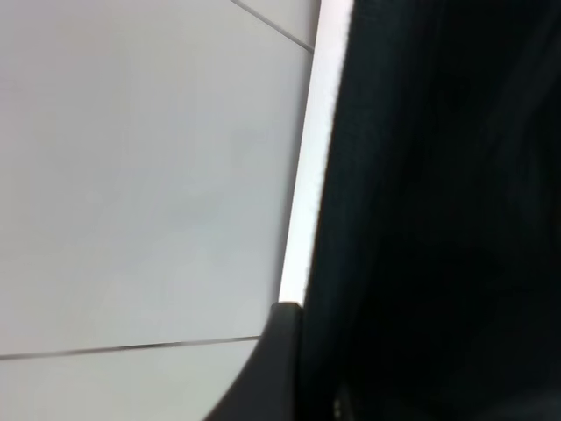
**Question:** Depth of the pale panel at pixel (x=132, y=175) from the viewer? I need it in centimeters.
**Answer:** It's about 53.5cm away.

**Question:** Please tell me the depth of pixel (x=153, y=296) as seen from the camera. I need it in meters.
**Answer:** It's roughly 0.586m from the lens.

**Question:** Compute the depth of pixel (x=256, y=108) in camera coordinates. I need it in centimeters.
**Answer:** Depth: 66.4cm.

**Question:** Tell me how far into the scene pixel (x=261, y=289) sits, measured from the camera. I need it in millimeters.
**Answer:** It's 725mm away.

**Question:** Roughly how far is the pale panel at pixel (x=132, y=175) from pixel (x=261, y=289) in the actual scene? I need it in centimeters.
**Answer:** The distance is about 26.8cm.

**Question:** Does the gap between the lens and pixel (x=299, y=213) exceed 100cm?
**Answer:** No

